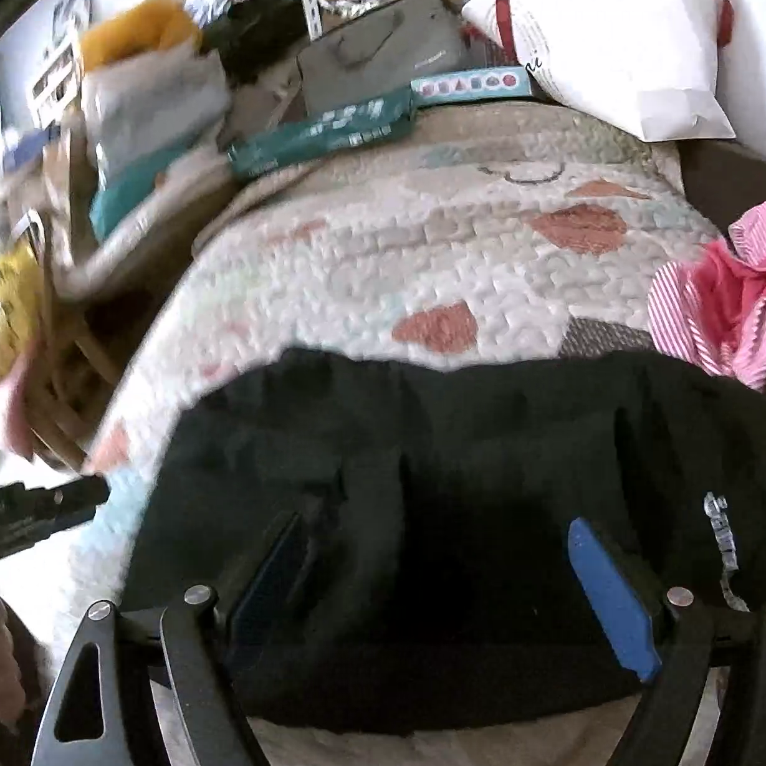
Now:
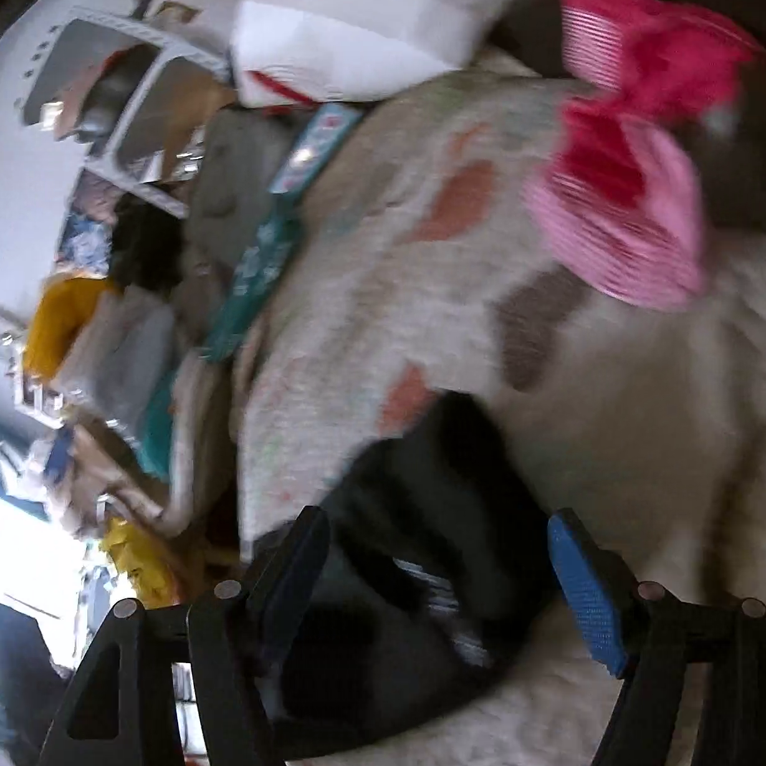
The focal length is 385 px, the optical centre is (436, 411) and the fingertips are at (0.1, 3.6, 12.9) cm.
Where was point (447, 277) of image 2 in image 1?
[538, 270]
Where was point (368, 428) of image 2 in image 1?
[381, 327]
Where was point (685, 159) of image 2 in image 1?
out of view
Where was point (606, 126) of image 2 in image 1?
[732, 280]
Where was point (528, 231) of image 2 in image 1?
[632, 291]
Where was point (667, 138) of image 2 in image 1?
out of view
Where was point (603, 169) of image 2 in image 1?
[714, 304]
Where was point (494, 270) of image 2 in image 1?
[585, 295]
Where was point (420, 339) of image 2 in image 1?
[482, 293]
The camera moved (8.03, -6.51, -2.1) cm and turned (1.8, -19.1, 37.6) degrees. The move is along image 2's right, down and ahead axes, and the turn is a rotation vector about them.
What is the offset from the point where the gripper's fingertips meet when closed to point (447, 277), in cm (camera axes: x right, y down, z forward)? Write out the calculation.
In image 1: (538, 270)
Lens distortion: small
With the camera's turn undone = (538, 270) rotated by (-1.8, 19.1, -37.6) degrees = (559, 190)
Shift in x = 559 − 447 = 112 px
Pixels from centre = 559 − 436 = 123 px
Depth = (focal length × move right − pixels from centre × move ahead) / shift = (385 × 8.03 − 123 × (-2.1)) / 112 = (3091.55 − (-258.3)) / 112 = 3349.85 / 112 = 29.9 cm
Right of the camera ≈ 0.9 cm
Down from the camera ≈ -10.8 cm
From the fingertips = (right, down, depth) − fingertips = (0.9, -10.8, 29.9) − (0.1, 3.6, 12.9) = (0.8, -14.4, 17.0) cm
Would closing now pinch that exact spot? no
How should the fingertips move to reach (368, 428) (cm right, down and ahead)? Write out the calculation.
In image 1: (381, 327)
Lens distortion: small
With the camera's turn undone = (381, 327) rotated by (-1.8, 19.1, -37.6) degrees = (466, 349)
Shift in x = 466 − 368 = 98 px
Pixels from centre = 466 − 436 = 30 px
Depth = (focal length × move right − pixels from centre × move ahead) / shift = (385 × 8.03 − 30 × (-2.1)) / 98 = (3091.55 − (-63)) / 98 = 3154.55 / 98 = 32.2 cm
Right of the camera ≈ -5.8 cm
Down from the camera ≈ 1.5 cm
From the fingertips = (right, down, depth) − fingertips = (-5.8, 1.5, 32.2) − (0.1, 3.6, 12.9) = (-5.9, -2.1, 19.3) cm
Would closing now pinch that exact spot? no
